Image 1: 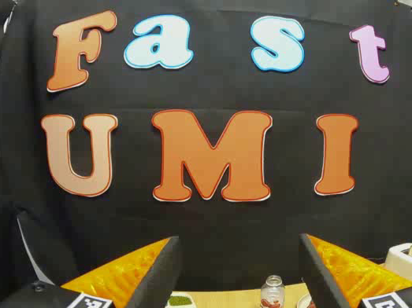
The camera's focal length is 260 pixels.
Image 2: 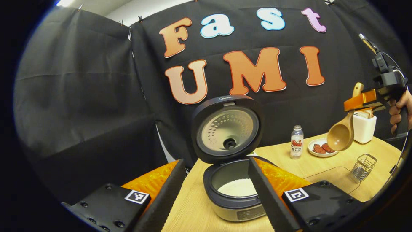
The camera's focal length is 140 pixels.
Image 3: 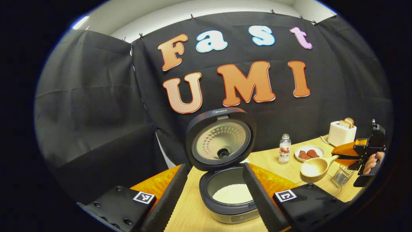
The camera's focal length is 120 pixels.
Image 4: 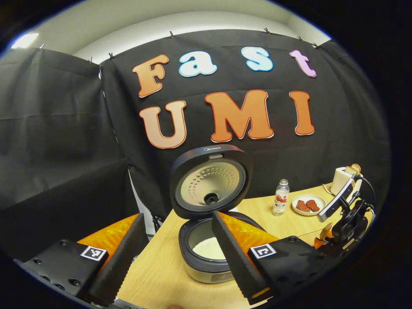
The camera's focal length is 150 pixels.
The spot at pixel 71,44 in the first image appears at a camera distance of 77 centimeters.
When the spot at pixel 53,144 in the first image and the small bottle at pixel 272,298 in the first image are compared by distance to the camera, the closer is the small bottle at pixel 272,298 in the first image.
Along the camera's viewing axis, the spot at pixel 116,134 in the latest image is 92 centimeters out.
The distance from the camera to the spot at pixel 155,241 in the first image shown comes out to 80 centimeters.
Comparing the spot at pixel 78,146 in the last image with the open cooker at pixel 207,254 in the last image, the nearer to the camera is the open cooker at pixel 207,254 in the last image.
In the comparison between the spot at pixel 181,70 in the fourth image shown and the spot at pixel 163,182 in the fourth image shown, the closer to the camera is the spot at pixel 181,70 in the fourth image shown.
